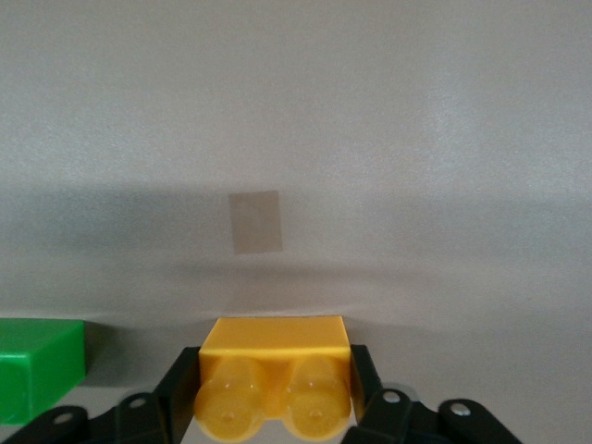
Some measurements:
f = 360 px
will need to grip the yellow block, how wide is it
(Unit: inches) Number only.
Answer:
2.3
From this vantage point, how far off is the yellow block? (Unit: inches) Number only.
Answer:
5.6
